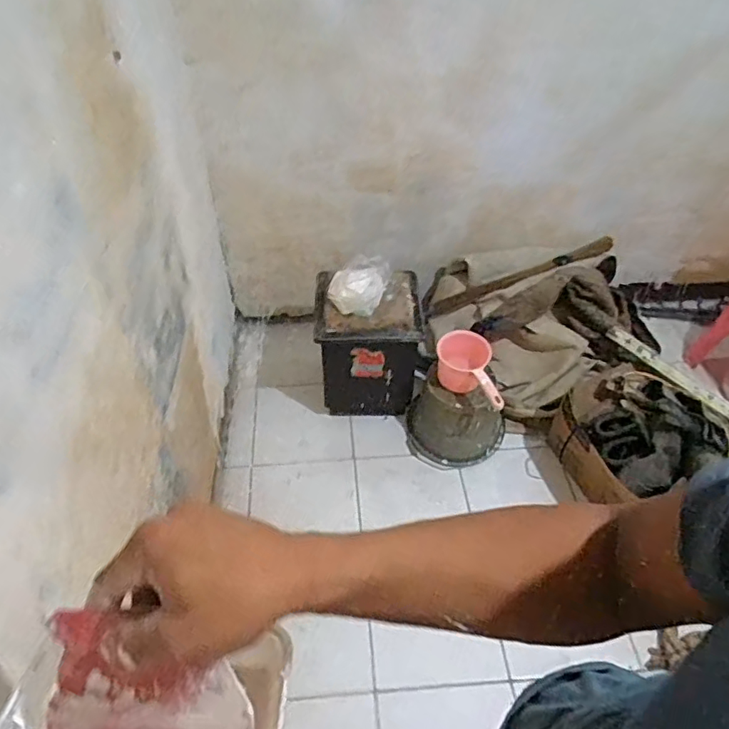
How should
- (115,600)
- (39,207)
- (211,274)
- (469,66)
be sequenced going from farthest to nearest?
(211,274)
(469,66)
(39,207)
(115,600)

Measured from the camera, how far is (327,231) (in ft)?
5.895

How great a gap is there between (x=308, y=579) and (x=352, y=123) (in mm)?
1397

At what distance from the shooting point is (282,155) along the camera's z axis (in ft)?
5.162

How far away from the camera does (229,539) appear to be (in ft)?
1.040

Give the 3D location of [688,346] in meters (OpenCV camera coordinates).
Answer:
(1.021, -0.060, 1.822)

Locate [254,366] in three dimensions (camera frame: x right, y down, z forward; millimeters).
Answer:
(-377, 4, 1925)

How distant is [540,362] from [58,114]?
4.309ft

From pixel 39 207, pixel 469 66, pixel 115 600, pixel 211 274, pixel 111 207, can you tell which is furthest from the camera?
pixel 211 274

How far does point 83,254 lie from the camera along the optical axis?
30.81 inches

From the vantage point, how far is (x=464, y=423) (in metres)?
1.533

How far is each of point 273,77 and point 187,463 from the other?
3.207ft

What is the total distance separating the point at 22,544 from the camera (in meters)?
0.589

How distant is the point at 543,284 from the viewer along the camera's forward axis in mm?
1526

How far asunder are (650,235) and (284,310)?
1.201m

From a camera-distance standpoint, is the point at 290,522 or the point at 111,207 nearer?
the point at 111,207

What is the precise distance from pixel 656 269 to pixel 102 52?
172.1 centimetres

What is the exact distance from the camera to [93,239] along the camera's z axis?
0.820 m

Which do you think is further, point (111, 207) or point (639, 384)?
point (639, 384)

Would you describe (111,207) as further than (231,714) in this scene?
Yes

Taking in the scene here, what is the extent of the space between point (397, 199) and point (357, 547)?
1500mm

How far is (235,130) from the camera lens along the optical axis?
1.494m

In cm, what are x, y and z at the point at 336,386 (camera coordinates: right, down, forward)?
(-8.2, 6.2, 162.2)
